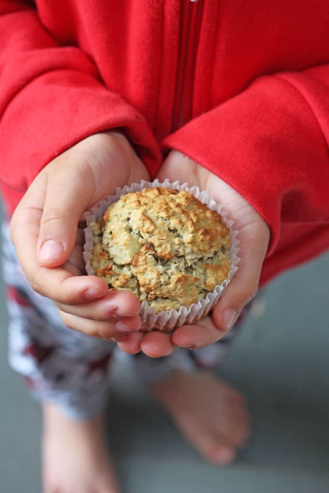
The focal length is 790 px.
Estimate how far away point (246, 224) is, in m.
0.356
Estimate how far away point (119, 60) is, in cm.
37.1
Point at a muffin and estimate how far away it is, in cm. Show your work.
Pixel: (161, 247)
Opposite edges: (93, 233), (230, 262)
Span in pixels = sqrt((230 - 93)**2 + (262 - 233)**2) = 140 px
Physical span ~ 6.1 cm
Distance = focal length * physical span / span in pixels = 790 * 6.1 / 140 = 34.4 cm
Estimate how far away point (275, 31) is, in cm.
35.9
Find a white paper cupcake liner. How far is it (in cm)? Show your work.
Pixel: (194, 308)
Opposite edges: (126, 185), (203, 317)
Span in pixels = sqrt((203 - 126)**2 + (317 - 185)**2) = 153 px
Physical span ~ 6.8 cm
Distance = focal length * physical span / span in pixels = 790 * 6.8 / 153 = 35.1 cm
